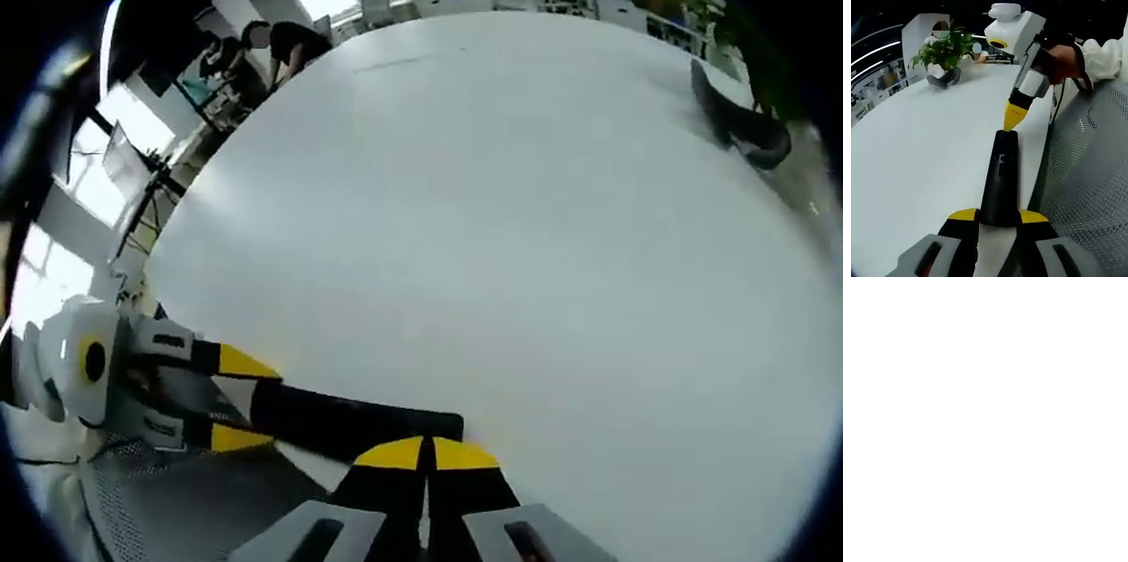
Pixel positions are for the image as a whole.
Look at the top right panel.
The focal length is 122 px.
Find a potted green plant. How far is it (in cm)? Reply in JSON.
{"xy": [942, 53], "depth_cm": 40.9}
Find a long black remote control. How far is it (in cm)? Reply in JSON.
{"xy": [1000, 176], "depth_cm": 13.1}
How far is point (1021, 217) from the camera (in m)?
0.086
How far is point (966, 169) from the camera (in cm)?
16.2
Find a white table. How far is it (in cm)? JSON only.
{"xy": [912, 150], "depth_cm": 18.9}
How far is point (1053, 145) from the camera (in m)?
0.199
